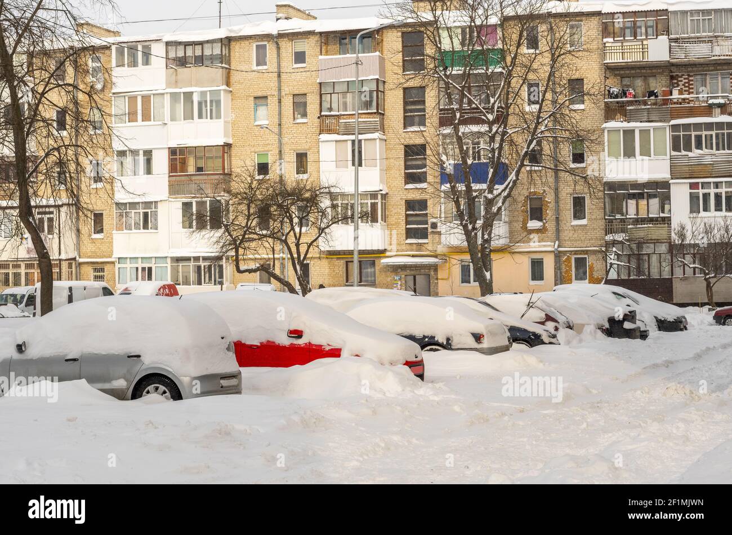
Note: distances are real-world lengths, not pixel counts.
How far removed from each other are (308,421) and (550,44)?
112 ft

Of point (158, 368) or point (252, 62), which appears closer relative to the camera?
point (158, 368)

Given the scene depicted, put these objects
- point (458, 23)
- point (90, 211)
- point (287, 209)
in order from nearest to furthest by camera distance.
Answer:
point (90, 211)
point (287, 209)
point (458, 23)

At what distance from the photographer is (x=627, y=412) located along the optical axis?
12328 mm

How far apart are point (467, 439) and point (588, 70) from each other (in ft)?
147

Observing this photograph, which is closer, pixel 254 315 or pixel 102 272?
pixel 254 315

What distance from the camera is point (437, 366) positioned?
58.5ft

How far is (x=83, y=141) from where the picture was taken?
71.5 ft

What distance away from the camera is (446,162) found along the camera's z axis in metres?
38.5

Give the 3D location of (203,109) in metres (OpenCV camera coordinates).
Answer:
(-8.85, -8.59, 55.09)

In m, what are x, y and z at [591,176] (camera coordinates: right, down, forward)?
(11.14, -4.51, 49.97)

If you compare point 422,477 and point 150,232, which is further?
point 150,232

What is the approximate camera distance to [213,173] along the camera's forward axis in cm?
5441

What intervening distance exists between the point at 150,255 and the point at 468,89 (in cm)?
2514

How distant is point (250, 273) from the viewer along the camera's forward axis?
55062 mm

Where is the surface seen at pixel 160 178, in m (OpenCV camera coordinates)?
(-11.31, -4.89, 55.59)

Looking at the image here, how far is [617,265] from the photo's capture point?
51.2 m

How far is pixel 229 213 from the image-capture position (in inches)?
1741

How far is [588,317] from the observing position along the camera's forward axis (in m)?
27.5

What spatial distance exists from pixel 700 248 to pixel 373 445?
43.3 m

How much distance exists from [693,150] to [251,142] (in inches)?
916

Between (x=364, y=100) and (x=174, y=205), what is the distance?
39.1ft
